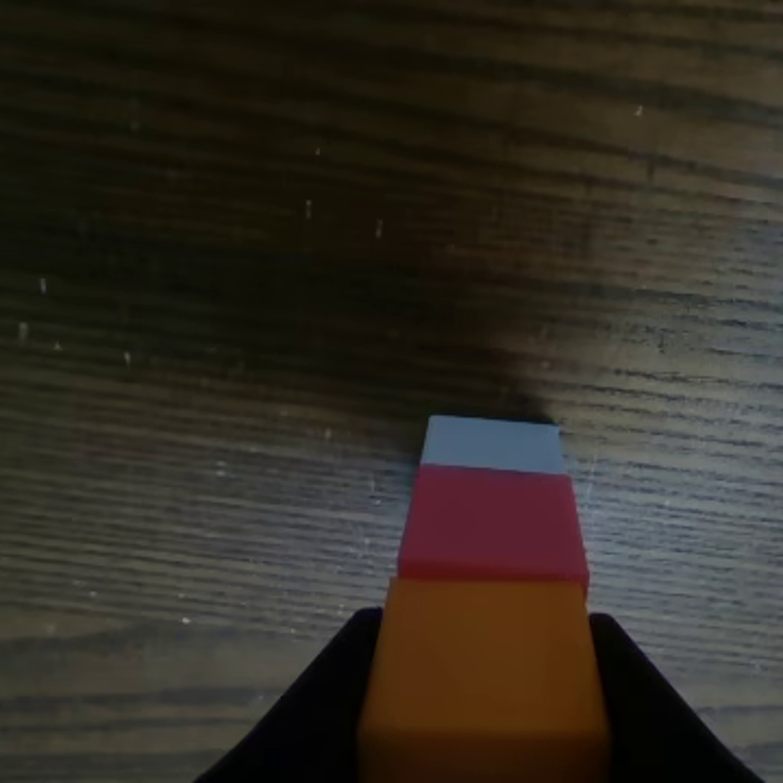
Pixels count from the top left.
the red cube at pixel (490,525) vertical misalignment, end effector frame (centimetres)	1.5 up
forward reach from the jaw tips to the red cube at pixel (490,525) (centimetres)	0.9
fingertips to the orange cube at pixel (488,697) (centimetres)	2.5
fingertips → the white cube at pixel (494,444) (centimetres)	4.3
